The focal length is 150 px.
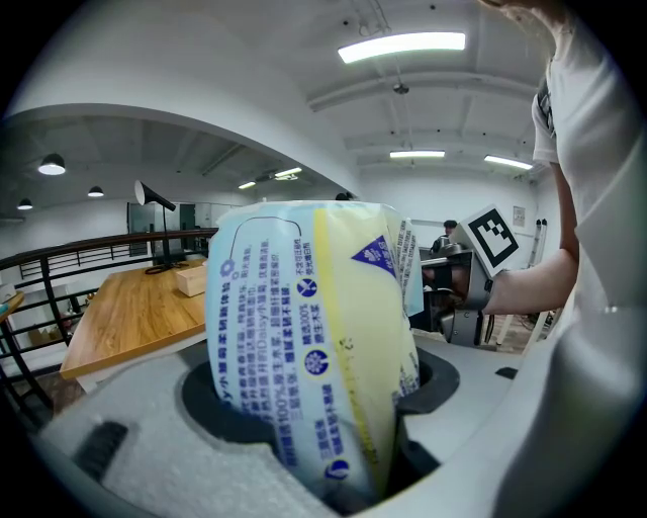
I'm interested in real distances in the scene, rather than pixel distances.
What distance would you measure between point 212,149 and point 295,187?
336.7 centimetres

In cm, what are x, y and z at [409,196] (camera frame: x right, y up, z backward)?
(247.6, 178.9, -390.9)

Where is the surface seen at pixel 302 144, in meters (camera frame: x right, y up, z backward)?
(-0.372, 1.995, -2.287)

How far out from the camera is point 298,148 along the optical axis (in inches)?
87.49

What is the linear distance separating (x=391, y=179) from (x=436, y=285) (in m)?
5.013

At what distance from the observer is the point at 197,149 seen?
10.781 feet

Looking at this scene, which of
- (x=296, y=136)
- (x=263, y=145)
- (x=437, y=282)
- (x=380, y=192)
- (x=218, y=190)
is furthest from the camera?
(x=218, y=190)

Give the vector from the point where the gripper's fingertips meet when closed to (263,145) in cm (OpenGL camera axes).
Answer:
(-81.4, 155.9, -156.6)

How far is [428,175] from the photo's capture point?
11.573 ft

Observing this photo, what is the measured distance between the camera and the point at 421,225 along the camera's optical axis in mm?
3897

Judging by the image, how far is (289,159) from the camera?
2171mm

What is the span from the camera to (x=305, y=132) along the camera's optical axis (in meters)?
2.289

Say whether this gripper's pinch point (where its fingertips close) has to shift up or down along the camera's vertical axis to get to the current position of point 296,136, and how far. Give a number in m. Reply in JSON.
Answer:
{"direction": "up", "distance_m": 2.106}

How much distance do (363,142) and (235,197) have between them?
20.046 ft

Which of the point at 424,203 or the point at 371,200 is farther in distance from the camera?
the point at 371,200

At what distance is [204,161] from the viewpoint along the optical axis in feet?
13.474

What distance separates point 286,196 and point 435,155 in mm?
5504

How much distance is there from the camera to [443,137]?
232.5 cm

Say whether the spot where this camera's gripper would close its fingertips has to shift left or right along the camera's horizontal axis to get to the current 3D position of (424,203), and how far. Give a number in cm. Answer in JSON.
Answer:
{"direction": "right", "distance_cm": 280.6}

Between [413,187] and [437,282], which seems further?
[413,187]

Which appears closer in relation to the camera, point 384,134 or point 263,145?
point 263,145

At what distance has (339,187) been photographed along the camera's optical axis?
382.7 centimetres

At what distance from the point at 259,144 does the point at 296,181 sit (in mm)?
4558

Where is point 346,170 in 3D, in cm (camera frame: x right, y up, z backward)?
(59.5, 238.1, -377.1)

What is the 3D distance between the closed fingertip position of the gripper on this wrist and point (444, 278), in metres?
0.128

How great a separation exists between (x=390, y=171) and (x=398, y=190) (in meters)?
0.667

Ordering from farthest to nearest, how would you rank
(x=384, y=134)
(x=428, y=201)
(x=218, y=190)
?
(x=218, y=190)
(x=428, y=201)
(x=384, y=134)
